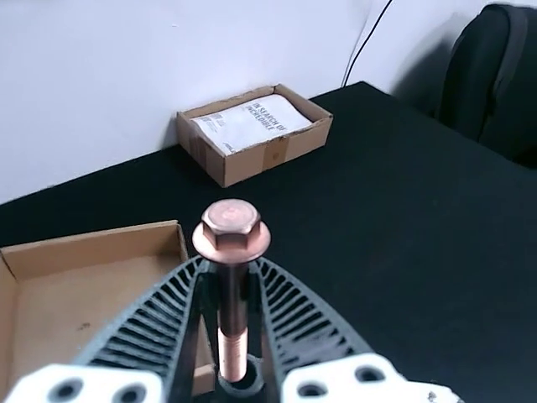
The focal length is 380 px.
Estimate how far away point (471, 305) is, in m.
0.40
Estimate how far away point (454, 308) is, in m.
0.39
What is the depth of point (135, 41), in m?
0.40
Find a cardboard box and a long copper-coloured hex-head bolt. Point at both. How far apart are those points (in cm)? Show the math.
Cardboard box: at (233, 168), depth: about 45.4 cm
Long copper-coloured hex-head bolt: at (232, 237), depth: about 10.8 cm
Offset in the image plane: about 5.0 cm
Depth offset = 45.4 - 10.8 = 34.6 cm
Distance = sqrt(offset in the image plane^2 + depth offset^2) = sqrt(5.0^2 + 34.6^2) = 35.0 cm
